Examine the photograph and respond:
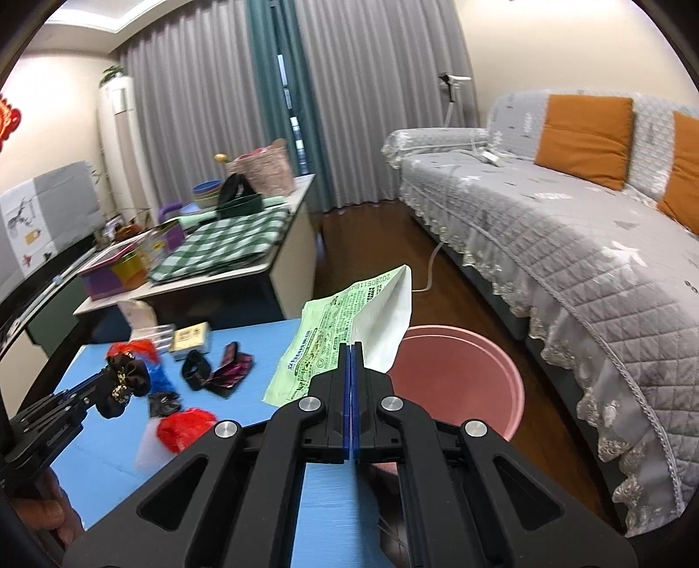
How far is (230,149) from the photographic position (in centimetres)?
183.4

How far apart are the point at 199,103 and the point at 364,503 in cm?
254.8

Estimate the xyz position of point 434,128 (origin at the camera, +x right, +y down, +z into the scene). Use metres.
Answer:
(0.550, -1.027, 1.463)

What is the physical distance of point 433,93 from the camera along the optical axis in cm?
169.3

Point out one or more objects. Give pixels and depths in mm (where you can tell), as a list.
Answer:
- bucket (458, 375): 415 mm
- sofa (568, 262): 361 mm
- bench (130, 458)
- wrapper (344, 336)
- pink plastic bin (480, 380): 374 mm

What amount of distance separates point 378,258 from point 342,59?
166.7 centimetres

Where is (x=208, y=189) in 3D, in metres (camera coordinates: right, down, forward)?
(-0.500, -0.344, 0.814)

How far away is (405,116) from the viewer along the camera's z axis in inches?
71.01

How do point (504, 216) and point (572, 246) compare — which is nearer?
point (572, 246)

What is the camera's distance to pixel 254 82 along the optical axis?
156.5 cm

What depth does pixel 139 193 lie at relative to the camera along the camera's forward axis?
151.0 centimetres

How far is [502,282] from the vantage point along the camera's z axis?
0.61m

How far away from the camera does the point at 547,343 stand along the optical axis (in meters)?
0.44

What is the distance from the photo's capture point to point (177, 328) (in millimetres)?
427

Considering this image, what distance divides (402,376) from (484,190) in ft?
1.77

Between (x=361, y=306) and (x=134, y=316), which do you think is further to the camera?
(x=134, y=316)

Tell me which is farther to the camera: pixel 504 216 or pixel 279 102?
pixel 279 102

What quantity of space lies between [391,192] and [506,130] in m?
1.10
